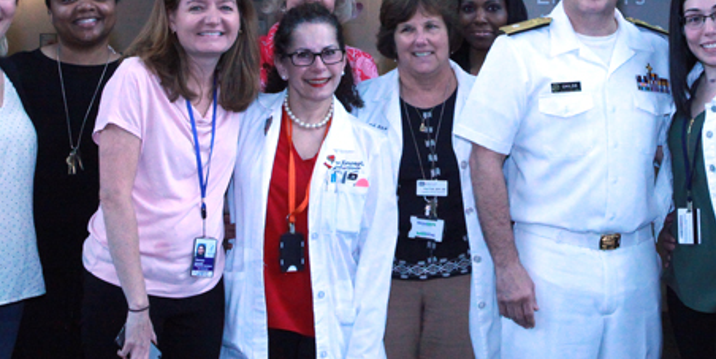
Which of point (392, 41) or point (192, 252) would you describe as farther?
point (392, 41)

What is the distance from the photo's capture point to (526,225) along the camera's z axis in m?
2.58

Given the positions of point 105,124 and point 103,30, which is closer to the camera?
point 105,124

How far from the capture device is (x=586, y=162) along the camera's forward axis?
246 centimetres

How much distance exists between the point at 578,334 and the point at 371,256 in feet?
2.06

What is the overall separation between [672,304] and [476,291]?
582mm

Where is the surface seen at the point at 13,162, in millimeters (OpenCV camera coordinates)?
(-946, -48, 2480)

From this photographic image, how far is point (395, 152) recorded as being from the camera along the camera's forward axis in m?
2.61

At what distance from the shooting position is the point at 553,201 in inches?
98.2

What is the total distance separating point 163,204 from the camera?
2340mm

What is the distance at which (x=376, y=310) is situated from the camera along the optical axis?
8.13 feet

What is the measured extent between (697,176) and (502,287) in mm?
625

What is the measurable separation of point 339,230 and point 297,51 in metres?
0.52

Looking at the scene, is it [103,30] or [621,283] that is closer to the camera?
[621,283]

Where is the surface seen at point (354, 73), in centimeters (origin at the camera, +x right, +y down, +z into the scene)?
(-1, -35, 290)

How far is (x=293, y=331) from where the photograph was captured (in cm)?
249

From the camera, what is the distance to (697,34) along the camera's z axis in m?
2.35

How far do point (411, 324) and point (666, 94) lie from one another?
40.2 inches

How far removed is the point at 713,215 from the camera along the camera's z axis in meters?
2.35

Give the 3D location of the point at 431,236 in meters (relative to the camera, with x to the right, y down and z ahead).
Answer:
(0.22, 0.17, 2.56)

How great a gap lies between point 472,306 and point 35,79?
153 cm
